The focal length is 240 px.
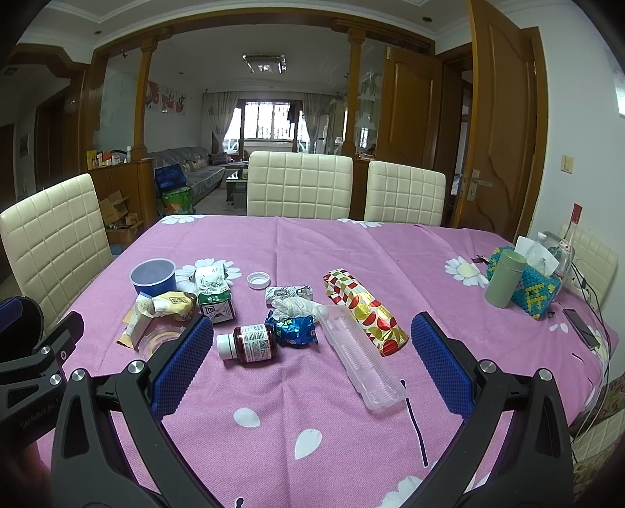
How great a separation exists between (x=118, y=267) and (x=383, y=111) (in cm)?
216.9

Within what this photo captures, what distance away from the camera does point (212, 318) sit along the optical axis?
314 millimetres

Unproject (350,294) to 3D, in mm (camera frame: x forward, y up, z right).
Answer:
(365, -67, 59)

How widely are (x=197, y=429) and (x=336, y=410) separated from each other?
14.9 cm

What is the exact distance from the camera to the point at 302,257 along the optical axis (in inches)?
20.93

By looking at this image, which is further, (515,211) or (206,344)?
(515,211)

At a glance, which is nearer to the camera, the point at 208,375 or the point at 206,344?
the point at 206,344

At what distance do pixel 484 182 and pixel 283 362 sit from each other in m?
1.144

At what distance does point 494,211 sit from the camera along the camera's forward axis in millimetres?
984

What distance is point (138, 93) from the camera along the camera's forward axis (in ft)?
5.016

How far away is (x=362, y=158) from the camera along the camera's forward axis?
6.805 ft

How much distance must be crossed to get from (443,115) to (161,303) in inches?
98.31

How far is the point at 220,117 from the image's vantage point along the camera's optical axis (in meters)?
5.005

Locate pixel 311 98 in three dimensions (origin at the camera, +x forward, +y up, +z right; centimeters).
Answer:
(492.9, 363.1, -1.6)

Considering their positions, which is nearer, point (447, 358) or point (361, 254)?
point (447, 358)

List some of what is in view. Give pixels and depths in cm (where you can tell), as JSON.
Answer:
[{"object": "beaded tissue box", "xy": [535, 293]}, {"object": "white bottle cap", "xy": [257, 279], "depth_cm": 43.1}, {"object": "green tumbler", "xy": [504, 279], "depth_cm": 37.3}, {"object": "red checked wrapper", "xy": [363, 308], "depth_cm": 34.1}, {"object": "blue foil wrapper", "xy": [293, 330], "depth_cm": 28.8}, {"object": "phone", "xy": [582, 331]}]

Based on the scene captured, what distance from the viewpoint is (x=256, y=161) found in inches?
33.49

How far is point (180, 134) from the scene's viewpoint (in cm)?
405.6
